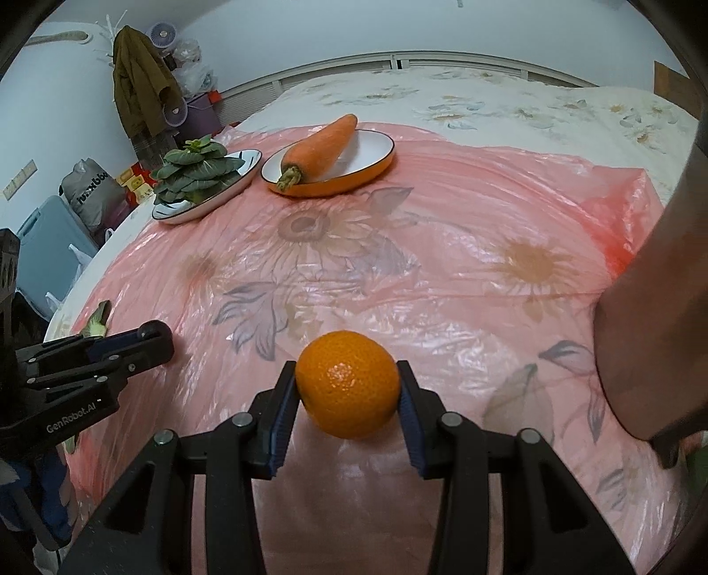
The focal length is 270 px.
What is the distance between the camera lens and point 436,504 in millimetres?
95

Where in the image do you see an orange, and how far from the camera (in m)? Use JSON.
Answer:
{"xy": [348, 383], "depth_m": 0.088}

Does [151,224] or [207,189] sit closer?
[207,189]

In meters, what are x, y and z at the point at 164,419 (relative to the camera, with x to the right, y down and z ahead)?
(-0.126, 0.085, 0.145)

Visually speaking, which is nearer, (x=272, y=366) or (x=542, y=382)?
(x=542, y=382)

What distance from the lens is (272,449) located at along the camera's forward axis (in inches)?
2.69

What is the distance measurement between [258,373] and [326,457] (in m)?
0.069

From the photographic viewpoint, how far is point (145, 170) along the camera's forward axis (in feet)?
4.181

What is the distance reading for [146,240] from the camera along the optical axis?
30.0 centimetres

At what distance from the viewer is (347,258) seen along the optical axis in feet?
0.675

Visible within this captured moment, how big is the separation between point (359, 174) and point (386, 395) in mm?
233

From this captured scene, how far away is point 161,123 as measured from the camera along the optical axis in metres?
1.085

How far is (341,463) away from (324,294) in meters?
0.112

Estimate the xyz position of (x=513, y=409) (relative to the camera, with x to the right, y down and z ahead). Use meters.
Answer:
(0.088, 0.059, 0.115)

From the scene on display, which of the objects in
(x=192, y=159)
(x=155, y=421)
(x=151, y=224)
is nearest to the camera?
(x=155, y=421)

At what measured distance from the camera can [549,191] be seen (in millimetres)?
204

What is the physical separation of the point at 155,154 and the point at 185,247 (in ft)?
5.529

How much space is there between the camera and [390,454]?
4.60 inches
